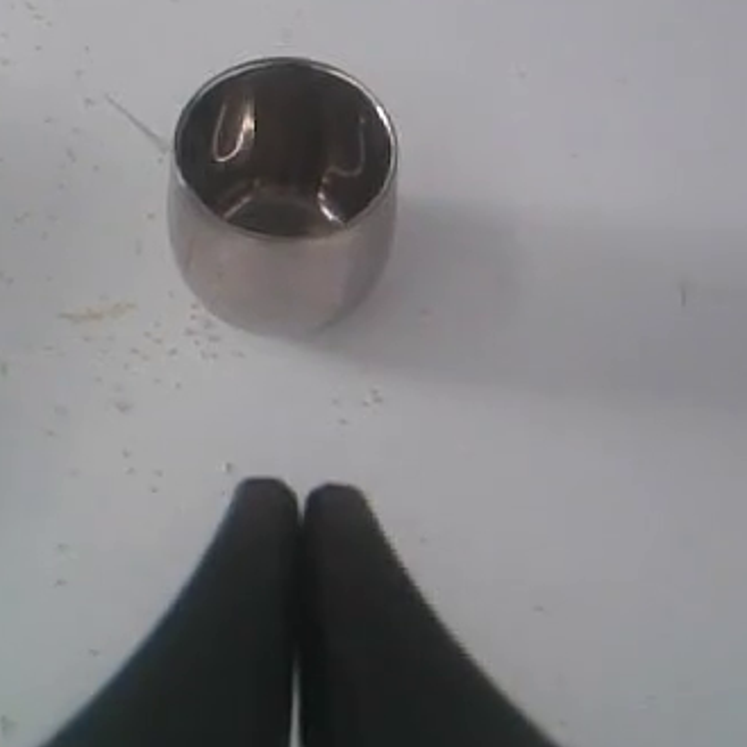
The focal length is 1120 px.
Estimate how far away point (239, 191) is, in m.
0.390
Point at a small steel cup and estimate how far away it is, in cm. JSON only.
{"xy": [282, 185], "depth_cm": 39.5}
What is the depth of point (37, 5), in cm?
46.1
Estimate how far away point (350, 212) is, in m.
0.387
